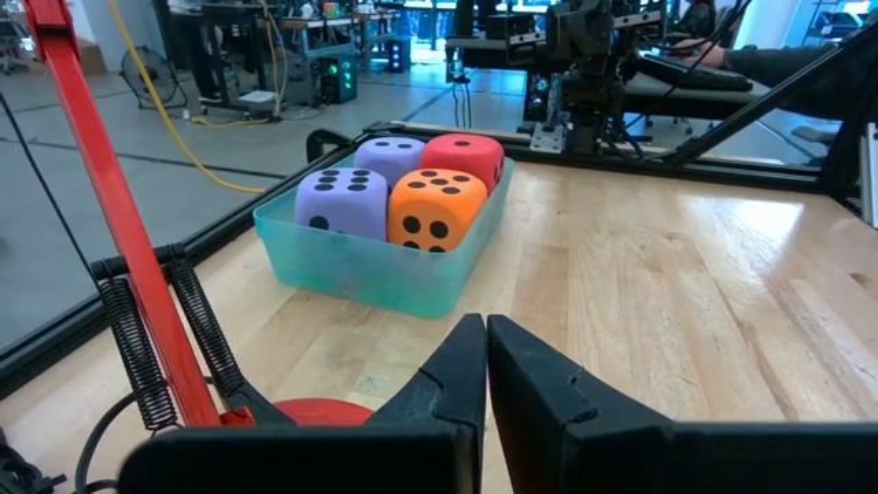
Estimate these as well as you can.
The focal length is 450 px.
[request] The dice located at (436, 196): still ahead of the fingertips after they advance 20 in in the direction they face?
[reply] no
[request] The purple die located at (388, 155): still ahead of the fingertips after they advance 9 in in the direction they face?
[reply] yes
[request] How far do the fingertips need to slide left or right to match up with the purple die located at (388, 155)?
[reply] 2.7 in left, approximately.
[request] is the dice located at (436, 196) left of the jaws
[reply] yes
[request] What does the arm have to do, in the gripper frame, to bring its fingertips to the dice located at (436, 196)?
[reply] It's 0.6 in left, 1.1 in down and 10.6 in forward.
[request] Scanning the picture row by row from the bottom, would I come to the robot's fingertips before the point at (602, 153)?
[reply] Yes.
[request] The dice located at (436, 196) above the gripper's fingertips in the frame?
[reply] Yes.
